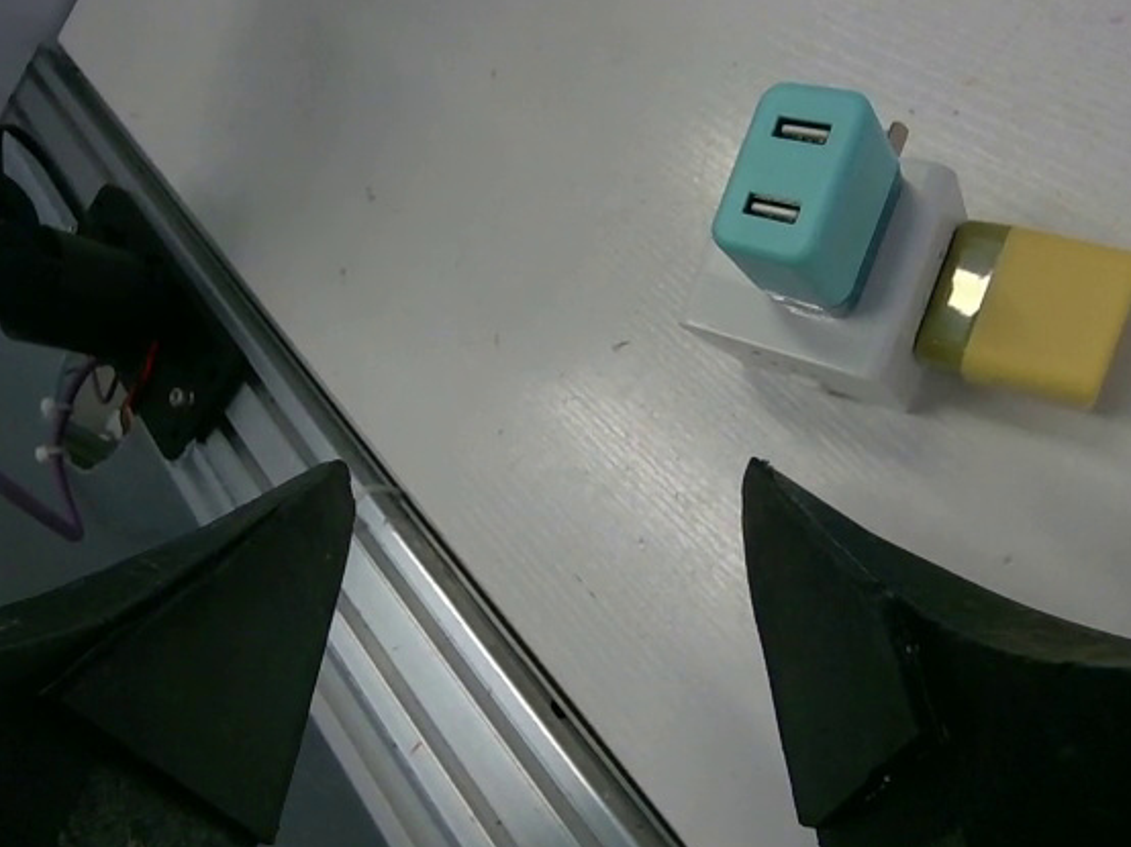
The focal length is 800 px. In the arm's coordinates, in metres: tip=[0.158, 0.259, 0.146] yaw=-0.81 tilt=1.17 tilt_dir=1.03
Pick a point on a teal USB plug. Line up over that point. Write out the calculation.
Teal USB plug: pixel (807, 196)
Spot straight below the gripper: (781, 515)
Offset right in the image ≈ 0.042 m
Offset up in the image ≈ 0.060 m
Image right, in the arm's axes = (cos(yaw), sin(yaw)) = (cos(-0.81), sin(-0.81)) = (0.689, -0.724)
Image up, in the arm's axes = (-sin(yaw), cos(yaw)) = (0.724, 0.689)
Move = offset right × image right + offset up × image up = 0.042 × (0.689, -0.724) + 0.060 × (0.724, 0.689) = (0.072, 0.011) m
Target = tip + move = (0.158, 0.259) + (0.072, 0.011) = (0.230, 0.270) m
Length of the move = √(0.072² + 0.011²) = 0.073 m
Lined up to begin with (within 0.02 m)? 0.073 ≥ 0.02, so no
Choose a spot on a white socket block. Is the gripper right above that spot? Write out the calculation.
White socket block: pixel (831, 325)
Spot straight below the gripper: (781, 515)
Offset right in the image ≈ 0.034 m
Offset up in the image ≈ 0.045 m
Image right, in the arm's axes = (cos(yaw), sin(yaw)) = (cos(-0.81), sin(-0.81)) = (0.689, -0.724)
Image up, in the arm's axes = (-sin(yaw), cos(yaw)) = (0.724, 0.689)
Move = offset right × image right + offset up × image up = 0.034 × (0.689, -0.724) + 0.045 × (0.724, 0.689) = (0.056, 0.006) m
Target = tip + move = (0.158, 0.259) + (0.056, 0.006) = (0.214, 0.265) m
Length of the move = √(0.056² + 0.006²) = 0.056 m
Lined up (within 0.02 m)? 0.056 ≥ 0.02, so no
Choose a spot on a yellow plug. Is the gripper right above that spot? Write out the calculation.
Yellow plug: pixel (1046, 315)
Spot straight below the gripper: (781, 515)
Offset right in the image ≈ 0.082 m
Offset up in the image ≈ 0.046 m
Image right, in the arm's axes = (cos(yaw), sin(yaw)) = (cos(-0.81), sin(-0.81)) = (0.689, -0.724)
Image up, in the arm's axes = (-sin(yaw), cos(yaw)) = (0.724, 0.689)
Move = offset right × image right + offset up × image up = 0.082 × (0.689, -0.724) + 0.046 × (0.724, 0.689) = (0.090, -0.028) m
Target = tip + move = (0.158, 0.259) + (0.090, -0.028) = (0.248, 0.231) m
Length of the move = √(0.090² + (-0.028)²) = 0.094 m
Lined up (within 0.02 m)? 0.094 ≥ 0.02, so no
